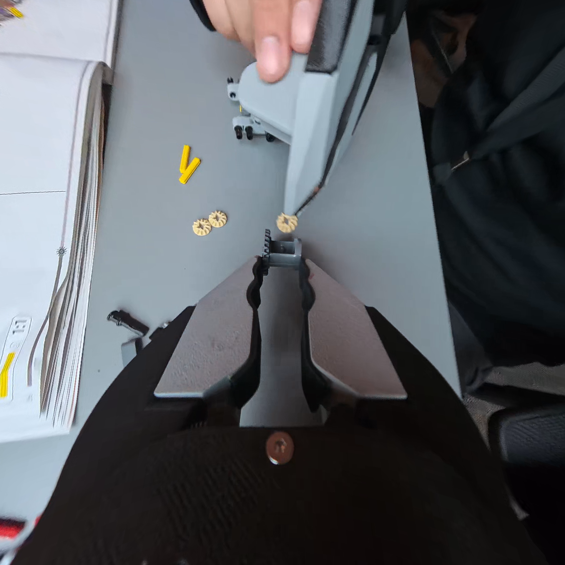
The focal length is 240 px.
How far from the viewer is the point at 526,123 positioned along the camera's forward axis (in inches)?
6.87

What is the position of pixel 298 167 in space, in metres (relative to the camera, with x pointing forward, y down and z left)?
(0.123, -0.059, -0.008)

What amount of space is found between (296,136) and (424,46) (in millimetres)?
1571

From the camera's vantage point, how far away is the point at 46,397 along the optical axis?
132 millimetres

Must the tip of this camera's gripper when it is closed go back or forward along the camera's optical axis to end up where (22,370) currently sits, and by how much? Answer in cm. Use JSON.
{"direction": "back", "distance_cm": 2.3}

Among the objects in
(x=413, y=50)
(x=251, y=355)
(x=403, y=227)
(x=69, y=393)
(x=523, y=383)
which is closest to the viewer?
(x=251, y=355)

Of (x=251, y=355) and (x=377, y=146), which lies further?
(x=377, y=146)

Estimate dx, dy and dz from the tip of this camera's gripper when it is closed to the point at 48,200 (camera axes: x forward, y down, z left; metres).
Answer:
(0.004, -0.039, 0.154)

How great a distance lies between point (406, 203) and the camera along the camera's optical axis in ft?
0.638

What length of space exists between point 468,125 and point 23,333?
37.0 cm

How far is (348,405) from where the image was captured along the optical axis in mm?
63

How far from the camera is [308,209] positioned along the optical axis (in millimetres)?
184

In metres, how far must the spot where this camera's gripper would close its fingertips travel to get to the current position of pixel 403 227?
0.107

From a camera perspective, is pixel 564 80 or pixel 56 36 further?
pixel 56 36

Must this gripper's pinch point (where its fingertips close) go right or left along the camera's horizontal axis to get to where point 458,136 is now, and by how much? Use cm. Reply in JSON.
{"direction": "right", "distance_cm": 16.6}

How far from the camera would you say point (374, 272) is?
0.177 meters

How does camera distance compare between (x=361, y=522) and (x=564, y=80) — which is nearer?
(x=361, y=522)

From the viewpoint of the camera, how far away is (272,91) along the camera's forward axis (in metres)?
0.122

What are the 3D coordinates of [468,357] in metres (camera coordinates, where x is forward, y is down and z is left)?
(0.290, 0.091, -0.227)

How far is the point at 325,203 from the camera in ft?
0.614

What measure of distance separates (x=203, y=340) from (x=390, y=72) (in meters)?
0.298

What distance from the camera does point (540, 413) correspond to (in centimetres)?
17.6

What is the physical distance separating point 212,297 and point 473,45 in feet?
1.065

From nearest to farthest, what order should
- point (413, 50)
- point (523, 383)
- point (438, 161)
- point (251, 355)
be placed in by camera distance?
point (251, 355) < point (438, 161) < point (523, 383) < point (413, 50)

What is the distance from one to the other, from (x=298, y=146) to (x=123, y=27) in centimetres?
23.6

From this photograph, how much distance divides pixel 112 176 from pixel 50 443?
0.566ft

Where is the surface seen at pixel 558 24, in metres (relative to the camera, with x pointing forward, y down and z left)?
(0.155, -0.169, -0.181)
